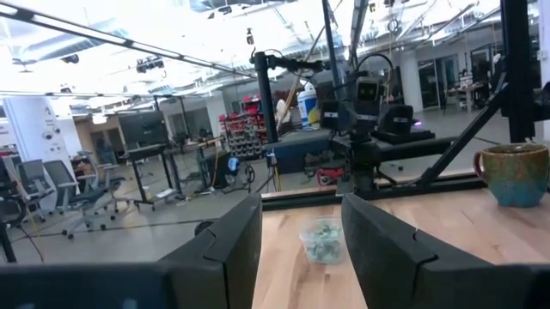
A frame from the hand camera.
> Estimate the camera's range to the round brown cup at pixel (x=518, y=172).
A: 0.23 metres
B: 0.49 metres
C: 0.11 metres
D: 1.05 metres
B
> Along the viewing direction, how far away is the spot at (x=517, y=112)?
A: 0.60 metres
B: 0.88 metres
A
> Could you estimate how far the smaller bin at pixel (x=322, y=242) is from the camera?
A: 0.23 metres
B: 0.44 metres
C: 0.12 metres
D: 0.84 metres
B
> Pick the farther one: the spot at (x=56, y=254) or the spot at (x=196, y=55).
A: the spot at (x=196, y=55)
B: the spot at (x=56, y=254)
A
